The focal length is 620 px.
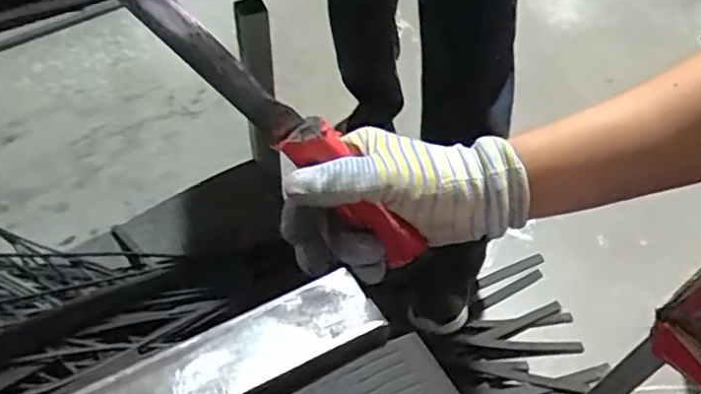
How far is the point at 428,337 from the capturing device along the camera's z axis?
125.7 cm

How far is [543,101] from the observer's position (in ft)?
6.467

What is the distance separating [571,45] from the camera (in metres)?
2.015

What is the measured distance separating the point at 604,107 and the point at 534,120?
1673 mm

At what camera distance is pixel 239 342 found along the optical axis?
29.2 centimetres

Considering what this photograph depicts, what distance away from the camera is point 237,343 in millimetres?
291

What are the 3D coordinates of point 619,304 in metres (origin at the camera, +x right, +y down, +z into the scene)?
(0.602, 0.241, 1.347)

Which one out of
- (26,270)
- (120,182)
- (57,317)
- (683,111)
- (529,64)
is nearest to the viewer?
(683,111)

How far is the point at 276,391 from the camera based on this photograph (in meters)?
0.284

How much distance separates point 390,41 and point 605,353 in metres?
0.913

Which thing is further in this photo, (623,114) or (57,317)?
(57,317)

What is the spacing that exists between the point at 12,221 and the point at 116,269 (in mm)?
341

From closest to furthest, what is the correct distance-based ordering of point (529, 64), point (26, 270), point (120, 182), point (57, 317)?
point (57, 317), point (26, 270), point (120, 182), point (529, 64)

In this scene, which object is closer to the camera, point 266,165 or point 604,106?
point 604,106

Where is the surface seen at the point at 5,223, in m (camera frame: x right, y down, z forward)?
(-0.821, 0.061, 1.561)

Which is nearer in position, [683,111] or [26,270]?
[683,111]

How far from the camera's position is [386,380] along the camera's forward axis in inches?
11.61

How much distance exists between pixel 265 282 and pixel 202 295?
123 mm

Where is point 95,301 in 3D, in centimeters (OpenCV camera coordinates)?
(-49.4, 20.4, 126.5)

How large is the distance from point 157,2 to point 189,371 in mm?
180

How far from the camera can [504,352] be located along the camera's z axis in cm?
130.3

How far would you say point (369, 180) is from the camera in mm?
344

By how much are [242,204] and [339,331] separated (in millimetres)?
1248
